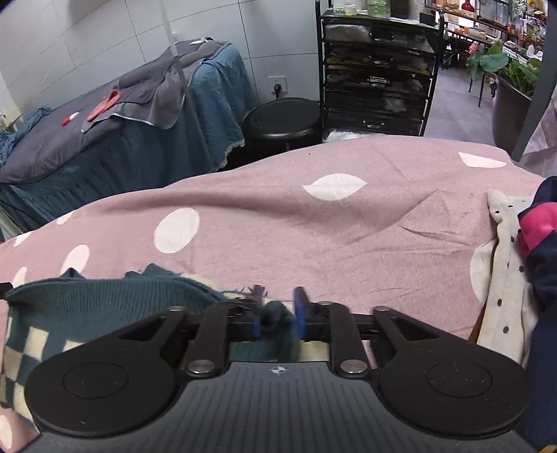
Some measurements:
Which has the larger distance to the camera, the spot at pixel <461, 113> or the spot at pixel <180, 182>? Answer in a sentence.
Out of the spot at pixel <461, 113> and the spot at pixel <180, 182>, the one further from the camera is the spot at pixel <461, 113>.
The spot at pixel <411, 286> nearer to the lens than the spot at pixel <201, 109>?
yes
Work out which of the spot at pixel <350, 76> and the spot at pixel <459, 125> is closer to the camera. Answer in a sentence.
Of the spot at pixel <350, 76> and the spot at pixel <459, 125>, nearest the camera position is the spot at pixel <350, 76>.
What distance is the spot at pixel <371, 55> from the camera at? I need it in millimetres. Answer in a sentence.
The spot at pixel <371, 55> appears at a camera distance of 554mm.
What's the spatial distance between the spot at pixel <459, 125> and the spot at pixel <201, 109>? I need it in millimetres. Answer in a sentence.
The distance of the spot at pixel <459, 125> from the spot at pixel <201, 109> is about 2062mm.
